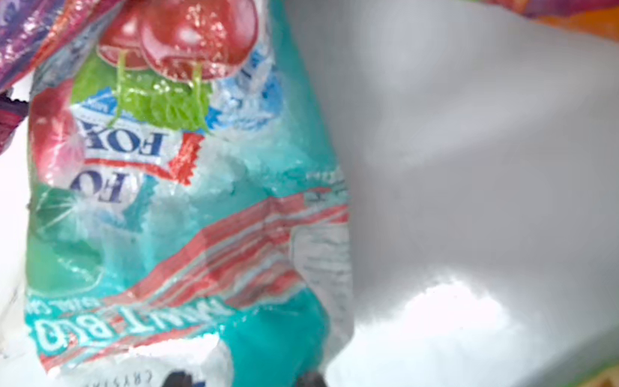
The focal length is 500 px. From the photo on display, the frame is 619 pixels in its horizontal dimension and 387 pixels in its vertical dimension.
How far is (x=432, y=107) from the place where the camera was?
0.117 m

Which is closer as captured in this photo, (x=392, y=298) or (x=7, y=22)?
(x=7, y=22)

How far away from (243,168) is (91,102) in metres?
0.035

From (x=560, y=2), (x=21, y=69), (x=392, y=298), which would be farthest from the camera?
(x=392, y=298)

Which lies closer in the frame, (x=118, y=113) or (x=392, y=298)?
(x=118, y=113)

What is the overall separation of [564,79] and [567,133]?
1.0 cm

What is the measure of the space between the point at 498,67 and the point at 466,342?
2.38 inches

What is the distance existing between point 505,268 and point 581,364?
22mm

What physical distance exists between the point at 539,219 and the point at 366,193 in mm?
37

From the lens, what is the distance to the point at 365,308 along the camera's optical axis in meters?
0.141

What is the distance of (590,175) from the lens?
0.353ft

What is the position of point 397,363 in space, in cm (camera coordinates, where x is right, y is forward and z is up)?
(2.1, 14.1, -3.9)

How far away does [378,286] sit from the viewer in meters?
0.137

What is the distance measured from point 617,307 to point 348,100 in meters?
0.067

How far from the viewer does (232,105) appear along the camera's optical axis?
9.6cm

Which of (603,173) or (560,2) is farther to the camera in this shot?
(603,173)

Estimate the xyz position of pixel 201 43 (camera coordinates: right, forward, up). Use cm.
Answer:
(-2.1, 9.2, 2.7)

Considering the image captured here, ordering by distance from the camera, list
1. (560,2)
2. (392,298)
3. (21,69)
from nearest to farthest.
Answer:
(560,2), (21,69), (392,298)

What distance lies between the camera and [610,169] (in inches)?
4.17

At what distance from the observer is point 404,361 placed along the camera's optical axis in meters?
0.140

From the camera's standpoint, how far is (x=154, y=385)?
10.1 cm

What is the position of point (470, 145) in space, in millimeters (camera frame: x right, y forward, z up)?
(34, 116, 11)

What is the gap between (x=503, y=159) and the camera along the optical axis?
0.114 meters
